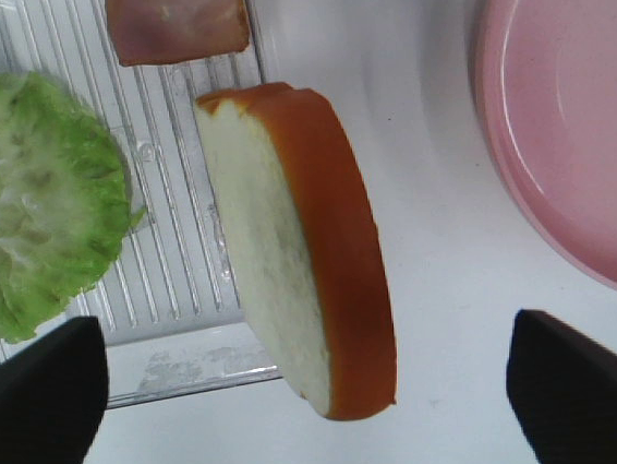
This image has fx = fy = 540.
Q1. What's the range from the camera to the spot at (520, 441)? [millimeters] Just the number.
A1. 292

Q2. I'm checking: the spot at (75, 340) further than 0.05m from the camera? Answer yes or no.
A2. Yes

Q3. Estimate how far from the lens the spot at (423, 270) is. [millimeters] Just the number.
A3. 270

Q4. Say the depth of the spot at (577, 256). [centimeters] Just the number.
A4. 24.5

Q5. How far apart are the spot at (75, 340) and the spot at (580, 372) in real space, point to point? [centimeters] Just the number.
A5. 9.3

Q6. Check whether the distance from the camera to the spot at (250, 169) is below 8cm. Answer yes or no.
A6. No

